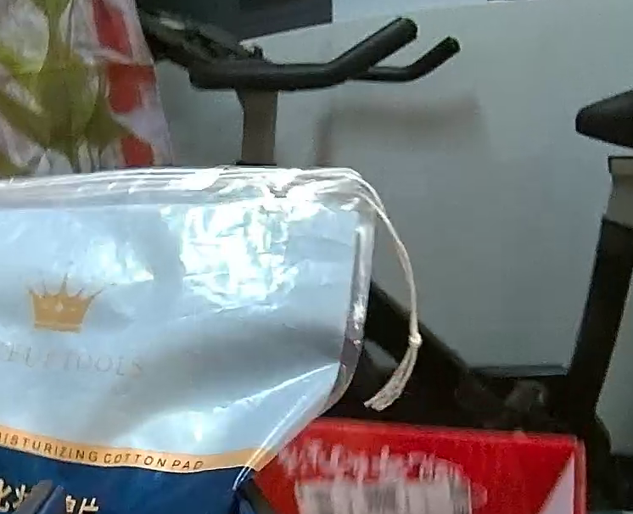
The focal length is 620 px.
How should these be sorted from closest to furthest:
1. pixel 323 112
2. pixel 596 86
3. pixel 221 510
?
pixel 221 510 < pixel 596 86 < pixel 323 112

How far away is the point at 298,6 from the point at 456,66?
0.439m

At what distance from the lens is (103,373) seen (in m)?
0.138

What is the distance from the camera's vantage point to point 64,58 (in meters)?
0.770

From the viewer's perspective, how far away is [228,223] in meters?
0.158

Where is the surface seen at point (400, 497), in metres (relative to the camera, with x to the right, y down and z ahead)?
(0.066, 0.165, 0.427)

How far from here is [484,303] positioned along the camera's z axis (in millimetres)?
1253

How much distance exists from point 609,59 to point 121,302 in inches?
46.40

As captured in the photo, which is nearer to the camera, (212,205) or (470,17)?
(212,205)

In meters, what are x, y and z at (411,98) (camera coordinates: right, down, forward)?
(0.195, -0.306, 1.207)

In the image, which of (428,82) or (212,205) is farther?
(428,82)

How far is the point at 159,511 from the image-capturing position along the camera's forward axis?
4.93 inches

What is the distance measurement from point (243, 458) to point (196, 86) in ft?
2.604

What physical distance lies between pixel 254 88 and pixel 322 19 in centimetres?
65.5

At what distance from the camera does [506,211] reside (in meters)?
1.199

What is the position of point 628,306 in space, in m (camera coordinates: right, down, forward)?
(0.629, 0.073, 1.154)

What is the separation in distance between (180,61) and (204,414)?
35.46 inches

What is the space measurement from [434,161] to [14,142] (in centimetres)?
79.6

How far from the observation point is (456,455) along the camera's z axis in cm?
40.7

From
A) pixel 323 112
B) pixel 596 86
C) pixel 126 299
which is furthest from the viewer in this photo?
pixel 323 112

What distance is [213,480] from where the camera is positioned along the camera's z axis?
0.417ft

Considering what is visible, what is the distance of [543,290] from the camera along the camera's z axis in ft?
3.948

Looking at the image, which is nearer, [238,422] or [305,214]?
[238,422]
